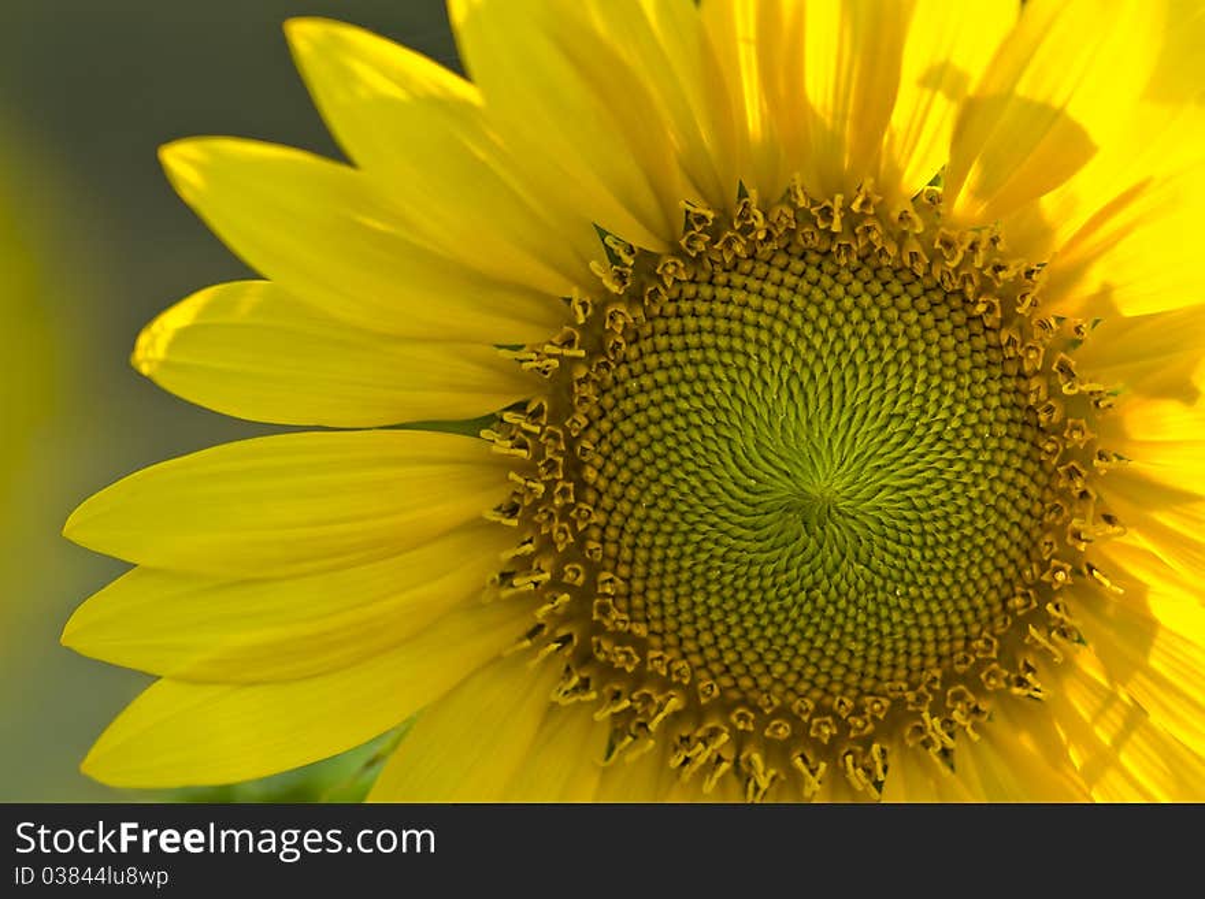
Prompt: Actual length of the overlapping petal at (292, 710), please.
A) 7.3 cm B) 4.2 cm
Response: A

Prompt: How long does the yellow petal at (284, 612) measure from end to end?
A) 11.5 cm B) 7.0 cm
Response: B

Prompt: Give the 3D distance separating the overlapping petal at (292, 710) and the yellow petal at (284, 612).
Response: 1.6 cm

Prompt: What's the camera's distance to the yellow petal at (284, 612)?
A) 135.6 cm B) 36.5 cm C) 70.4 cm D) 261.2 cm
Response: B

